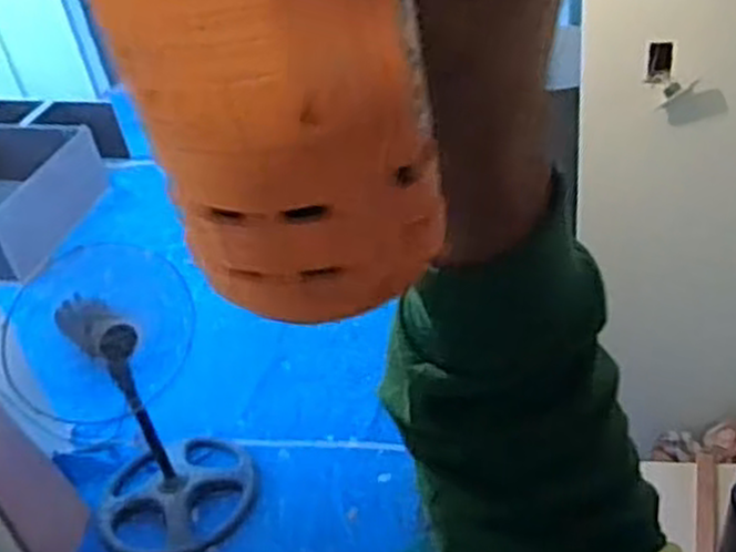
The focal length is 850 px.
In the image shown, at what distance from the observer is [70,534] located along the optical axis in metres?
2.727

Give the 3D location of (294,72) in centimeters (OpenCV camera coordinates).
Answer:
(-1.0, -2.9, 12.7)

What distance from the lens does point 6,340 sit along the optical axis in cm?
238.8

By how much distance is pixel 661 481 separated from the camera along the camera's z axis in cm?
140.9

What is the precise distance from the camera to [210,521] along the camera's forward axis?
2.692m

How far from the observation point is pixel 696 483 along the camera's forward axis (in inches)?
55.11

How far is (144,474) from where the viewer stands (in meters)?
2.769

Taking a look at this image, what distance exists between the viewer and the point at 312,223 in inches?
5.95

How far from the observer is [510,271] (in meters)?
0.274

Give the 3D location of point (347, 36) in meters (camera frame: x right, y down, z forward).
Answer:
(-0.002, -0.037, 0.133)

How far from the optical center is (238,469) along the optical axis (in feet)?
9.038
